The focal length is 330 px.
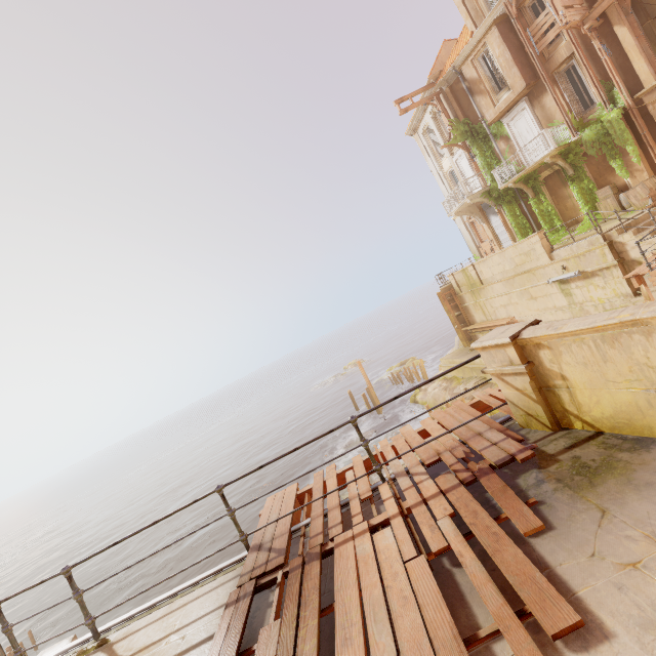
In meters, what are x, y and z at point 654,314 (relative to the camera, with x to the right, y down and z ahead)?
(2.51, -0.11, 2.52)

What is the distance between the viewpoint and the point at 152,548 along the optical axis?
28.6 meters

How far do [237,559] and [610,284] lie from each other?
16646 millimetres

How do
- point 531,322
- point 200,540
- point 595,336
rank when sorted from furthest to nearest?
point 200,540 > point 531,322 > point 595,336

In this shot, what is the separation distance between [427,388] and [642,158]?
1849cm

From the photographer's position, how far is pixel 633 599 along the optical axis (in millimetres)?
1898

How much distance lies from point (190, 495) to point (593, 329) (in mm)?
45111

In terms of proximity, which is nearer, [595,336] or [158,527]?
[595,336]

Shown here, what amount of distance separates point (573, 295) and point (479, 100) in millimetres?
13583

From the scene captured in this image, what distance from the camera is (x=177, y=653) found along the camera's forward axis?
10.8 ft

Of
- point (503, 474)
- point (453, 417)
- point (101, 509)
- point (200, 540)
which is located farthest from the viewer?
point (101, 509)

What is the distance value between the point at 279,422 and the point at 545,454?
54140mm

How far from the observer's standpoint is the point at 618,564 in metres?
2.11

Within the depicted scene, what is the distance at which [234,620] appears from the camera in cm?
316

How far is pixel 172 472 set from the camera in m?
59.4

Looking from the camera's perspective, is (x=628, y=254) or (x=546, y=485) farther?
(x=628, y=254)

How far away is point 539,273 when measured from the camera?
54.0 ft

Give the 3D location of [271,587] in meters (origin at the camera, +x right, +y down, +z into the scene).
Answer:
(-0.61, 2.81, 3.54)

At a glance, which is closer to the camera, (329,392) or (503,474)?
(503,474)

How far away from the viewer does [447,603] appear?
242 centimetres

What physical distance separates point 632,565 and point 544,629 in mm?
716

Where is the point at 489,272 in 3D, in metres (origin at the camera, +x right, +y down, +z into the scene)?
(9.73, -3.37, 19.77)

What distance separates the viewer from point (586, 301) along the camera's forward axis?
14914 millimetres
